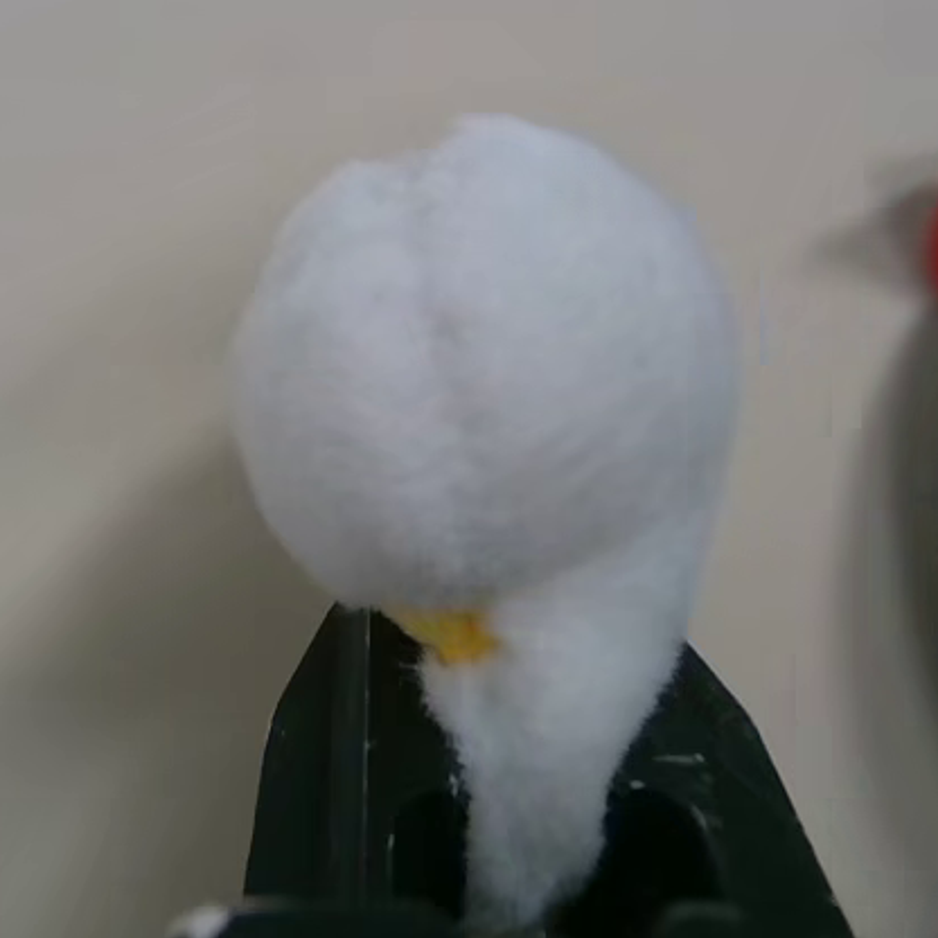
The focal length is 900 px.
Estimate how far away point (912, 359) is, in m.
0.127
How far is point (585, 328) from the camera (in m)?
0.061
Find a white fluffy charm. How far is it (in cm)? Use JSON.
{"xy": [485, 359], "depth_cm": 5.9}
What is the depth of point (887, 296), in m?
0.132
